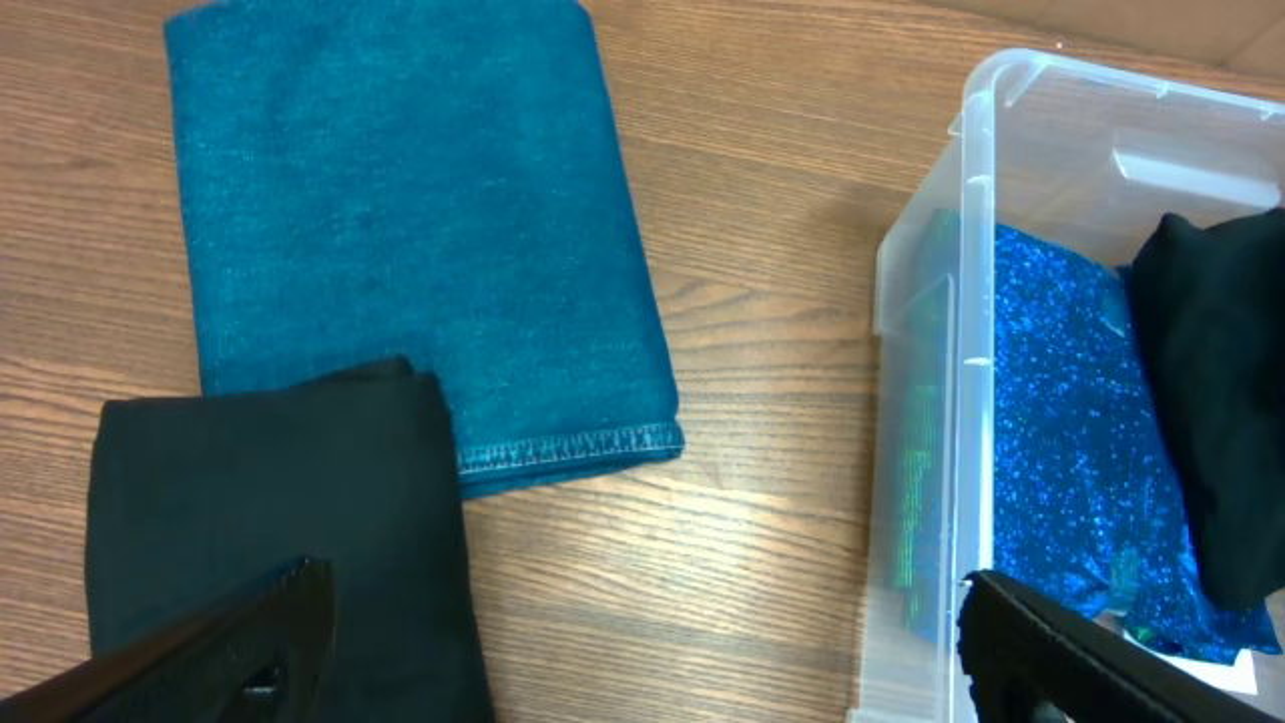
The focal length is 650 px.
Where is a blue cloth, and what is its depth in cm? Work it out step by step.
Pixel: (412, 227)
Opposite edges: (192, 267), (633, 214)
Span in pixels = sqrt((633 - 192)**2 + (267 - 214)**2) = 444 px
Actual span ~ 22.1 cm
Depth = focal length * actual span / span in pixels = 650 * 22.1 / 444 = 32.4 cm
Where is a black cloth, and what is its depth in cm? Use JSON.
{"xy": [247, 480], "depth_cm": 25.9}
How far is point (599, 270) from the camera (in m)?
0.329
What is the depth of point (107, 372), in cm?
34.1
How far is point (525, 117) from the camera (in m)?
0.345
